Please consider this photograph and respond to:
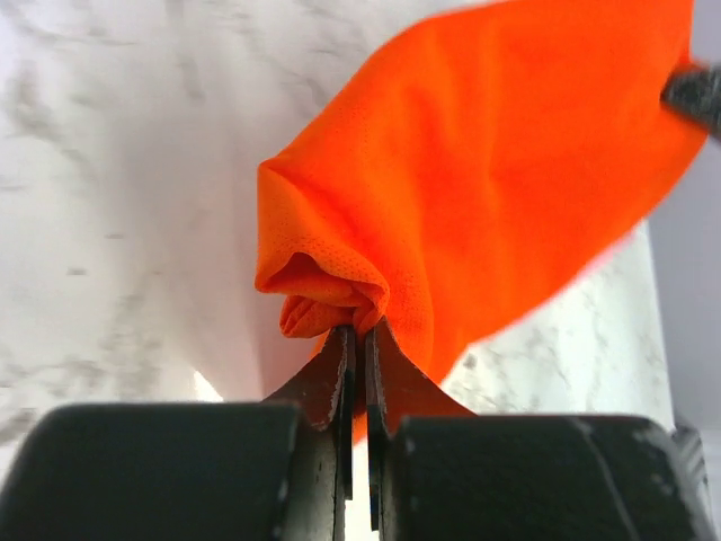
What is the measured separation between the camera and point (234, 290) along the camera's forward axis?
0.24 metres

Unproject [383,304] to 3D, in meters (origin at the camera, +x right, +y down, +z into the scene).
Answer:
(0.005, 0.010, 0.130)

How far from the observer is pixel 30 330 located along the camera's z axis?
0.606 ft

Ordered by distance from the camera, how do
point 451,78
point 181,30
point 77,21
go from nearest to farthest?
point 451,78 < point 77,21 < point 181,30

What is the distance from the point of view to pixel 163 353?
0.705ft

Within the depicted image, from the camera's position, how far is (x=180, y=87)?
0.22 meters

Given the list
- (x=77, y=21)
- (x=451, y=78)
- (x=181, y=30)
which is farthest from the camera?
(x=181, y=30)

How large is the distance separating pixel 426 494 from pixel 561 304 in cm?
43.3

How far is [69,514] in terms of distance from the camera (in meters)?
0.03

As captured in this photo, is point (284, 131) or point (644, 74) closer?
point (644, 74)

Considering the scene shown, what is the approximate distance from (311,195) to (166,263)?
0.11 m

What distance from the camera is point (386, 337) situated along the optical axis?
0.12 m

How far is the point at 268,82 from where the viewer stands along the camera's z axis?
252mm

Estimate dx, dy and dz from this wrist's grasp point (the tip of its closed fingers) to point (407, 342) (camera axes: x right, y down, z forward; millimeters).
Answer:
(15, 5, 2)

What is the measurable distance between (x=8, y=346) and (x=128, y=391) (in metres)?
0.05

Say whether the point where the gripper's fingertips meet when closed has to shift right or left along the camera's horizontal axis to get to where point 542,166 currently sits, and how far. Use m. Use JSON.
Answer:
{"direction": "right", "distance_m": 0.077}

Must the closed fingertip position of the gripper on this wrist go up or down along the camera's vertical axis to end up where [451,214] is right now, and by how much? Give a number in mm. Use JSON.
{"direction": "up", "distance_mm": 42}

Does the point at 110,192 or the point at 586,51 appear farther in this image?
the point at 110,192

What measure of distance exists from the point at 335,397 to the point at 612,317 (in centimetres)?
48.6

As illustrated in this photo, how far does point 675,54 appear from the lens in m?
0.19

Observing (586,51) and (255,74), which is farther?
(255,74)

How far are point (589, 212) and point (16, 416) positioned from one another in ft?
0.85

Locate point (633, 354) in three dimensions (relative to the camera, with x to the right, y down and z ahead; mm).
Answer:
(312, 96, 511)

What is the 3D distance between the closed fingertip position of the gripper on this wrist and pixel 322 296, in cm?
2.4

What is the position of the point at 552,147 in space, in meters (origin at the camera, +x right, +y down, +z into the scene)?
(0.079, -0.053, 0.187)

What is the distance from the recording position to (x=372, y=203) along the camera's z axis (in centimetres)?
15.1
